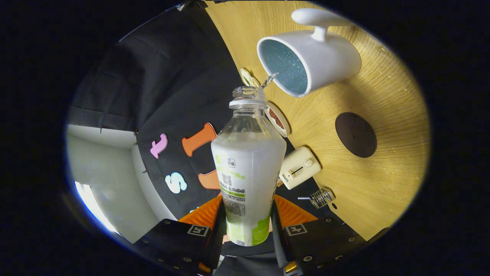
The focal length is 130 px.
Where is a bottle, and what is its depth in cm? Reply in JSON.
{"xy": [249, 143], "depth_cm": 8.0}
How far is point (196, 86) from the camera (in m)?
0.844
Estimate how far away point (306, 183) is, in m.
0.655
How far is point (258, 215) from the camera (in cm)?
9.7
